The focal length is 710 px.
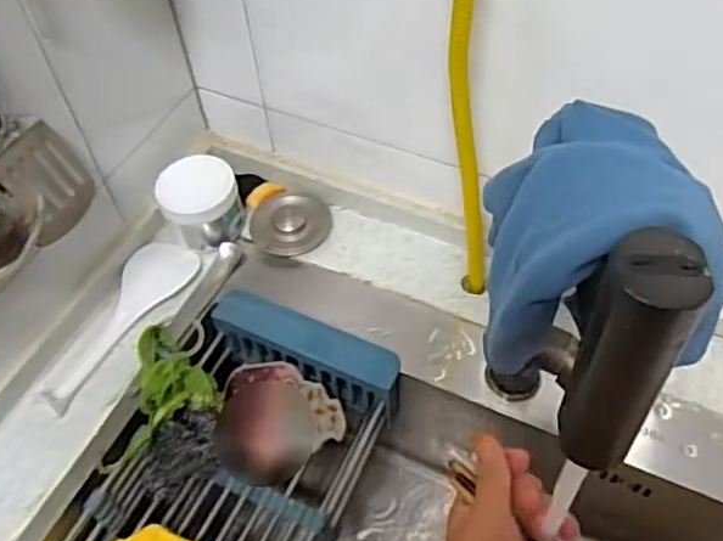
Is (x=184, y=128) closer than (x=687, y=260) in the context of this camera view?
No

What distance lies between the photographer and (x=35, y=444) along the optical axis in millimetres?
655

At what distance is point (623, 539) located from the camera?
2.577 feet

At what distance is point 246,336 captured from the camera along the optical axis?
29.04 inches

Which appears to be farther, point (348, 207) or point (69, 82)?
point (348, 207)

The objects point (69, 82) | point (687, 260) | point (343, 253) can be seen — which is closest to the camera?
point (687, 260)

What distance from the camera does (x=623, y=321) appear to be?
0.827 ft

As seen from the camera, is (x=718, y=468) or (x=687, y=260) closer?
(x=687, y=260)

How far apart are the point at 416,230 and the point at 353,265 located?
86mm

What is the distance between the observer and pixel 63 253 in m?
0.684

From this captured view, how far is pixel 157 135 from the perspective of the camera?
29.04 inches

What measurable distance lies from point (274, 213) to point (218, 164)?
79 millimetres

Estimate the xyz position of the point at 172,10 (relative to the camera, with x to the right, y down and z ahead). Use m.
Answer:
(-0.185, -0.258, 0.674)

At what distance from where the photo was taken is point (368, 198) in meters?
0.781

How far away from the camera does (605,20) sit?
465mm

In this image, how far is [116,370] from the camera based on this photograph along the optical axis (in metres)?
0.695

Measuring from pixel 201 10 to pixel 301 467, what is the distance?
449 millimetres

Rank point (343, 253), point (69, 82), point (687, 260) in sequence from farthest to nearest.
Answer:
point (343, 253), point (69, 82), point (687, 260)

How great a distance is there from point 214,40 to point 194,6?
42 mm

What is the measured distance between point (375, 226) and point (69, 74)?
1.116ft

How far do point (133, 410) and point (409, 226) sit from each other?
0.328 m

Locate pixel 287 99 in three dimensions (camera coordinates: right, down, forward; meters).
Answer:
(-0.075, -0.179, 0.708)

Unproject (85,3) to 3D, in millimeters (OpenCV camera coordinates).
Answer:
(-227, -224, 572)
